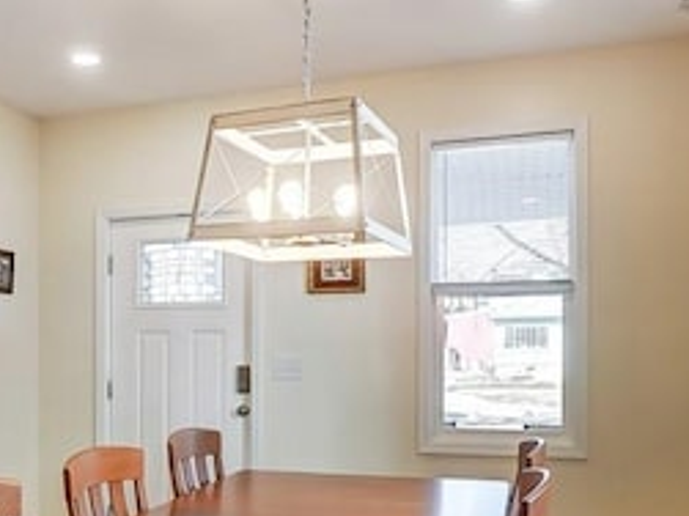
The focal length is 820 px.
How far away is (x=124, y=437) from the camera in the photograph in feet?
15.2

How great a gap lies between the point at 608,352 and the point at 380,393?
1.08 m

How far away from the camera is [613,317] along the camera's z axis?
4.10m

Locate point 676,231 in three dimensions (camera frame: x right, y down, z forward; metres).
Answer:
(1.48, -0.10, 4.08)

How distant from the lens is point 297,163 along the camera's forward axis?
2370 millimetres

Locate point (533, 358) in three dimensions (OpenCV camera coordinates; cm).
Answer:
(90, 51, 419)

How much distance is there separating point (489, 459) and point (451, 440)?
201 mm

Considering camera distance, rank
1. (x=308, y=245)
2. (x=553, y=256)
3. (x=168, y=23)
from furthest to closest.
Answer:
(x=553, y=256)
(x=168, y=23)
(x=308, y=245)

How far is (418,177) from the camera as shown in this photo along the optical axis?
171 inches

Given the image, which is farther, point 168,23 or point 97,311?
point 97,311

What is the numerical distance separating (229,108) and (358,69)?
0.74 m

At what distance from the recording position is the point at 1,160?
4550mm

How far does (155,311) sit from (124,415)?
0.64m

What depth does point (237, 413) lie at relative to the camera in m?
4.48

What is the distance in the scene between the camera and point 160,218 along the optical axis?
4.68m

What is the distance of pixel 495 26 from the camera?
12.7 ft

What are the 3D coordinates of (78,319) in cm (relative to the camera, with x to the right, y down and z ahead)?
(-161, 37, 474)

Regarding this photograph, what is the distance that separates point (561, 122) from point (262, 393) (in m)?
2.02

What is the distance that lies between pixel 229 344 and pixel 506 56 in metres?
2.03

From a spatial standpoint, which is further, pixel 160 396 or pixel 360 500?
pixel 160 396

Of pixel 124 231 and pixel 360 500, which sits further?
pixel 124 231

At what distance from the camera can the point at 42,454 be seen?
185 inches

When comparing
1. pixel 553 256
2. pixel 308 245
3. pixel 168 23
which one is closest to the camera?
pixel 308 245
